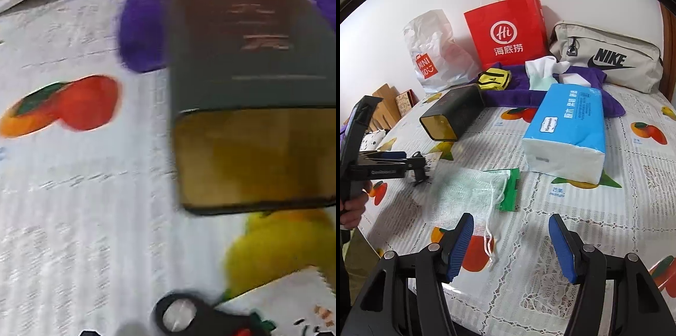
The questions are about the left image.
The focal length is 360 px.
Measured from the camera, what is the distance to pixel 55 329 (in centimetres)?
13.1

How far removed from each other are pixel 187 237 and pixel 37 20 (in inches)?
11.02

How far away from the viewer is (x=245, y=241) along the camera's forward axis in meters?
0.150

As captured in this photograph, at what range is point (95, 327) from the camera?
0.130 meters

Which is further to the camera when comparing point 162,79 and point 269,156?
point 162,79

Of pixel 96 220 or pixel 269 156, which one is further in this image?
pixel 96 220

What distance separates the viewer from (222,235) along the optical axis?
0.500 feet

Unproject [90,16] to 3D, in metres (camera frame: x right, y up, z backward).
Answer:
(-0.072, 0.141, -0.306)

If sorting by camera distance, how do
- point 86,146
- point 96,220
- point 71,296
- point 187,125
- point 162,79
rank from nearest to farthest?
point 187,125
point 71,296
point 96,220
point 86,146
point 162,79

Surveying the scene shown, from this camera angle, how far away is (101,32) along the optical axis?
281 millimetres

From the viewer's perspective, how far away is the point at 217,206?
0.156 m

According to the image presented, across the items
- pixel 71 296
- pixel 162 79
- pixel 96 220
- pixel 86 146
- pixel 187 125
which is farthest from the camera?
pixel 162 79

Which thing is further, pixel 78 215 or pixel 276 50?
pixel 78 215

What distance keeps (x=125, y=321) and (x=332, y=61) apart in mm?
130

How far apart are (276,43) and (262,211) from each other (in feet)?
0.245

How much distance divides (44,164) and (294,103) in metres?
0.135

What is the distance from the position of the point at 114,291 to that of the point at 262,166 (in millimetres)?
77

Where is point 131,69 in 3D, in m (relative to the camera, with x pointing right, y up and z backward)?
(-0.025, 0.066, -0.234)

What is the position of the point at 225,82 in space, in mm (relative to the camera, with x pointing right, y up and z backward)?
(19, 29, -120)

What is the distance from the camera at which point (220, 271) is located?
0.464ft

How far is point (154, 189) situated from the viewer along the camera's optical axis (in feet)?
0.563

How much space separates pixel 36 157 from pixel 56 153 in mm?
12

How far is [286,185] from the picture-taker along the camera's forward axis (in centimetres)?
14.5
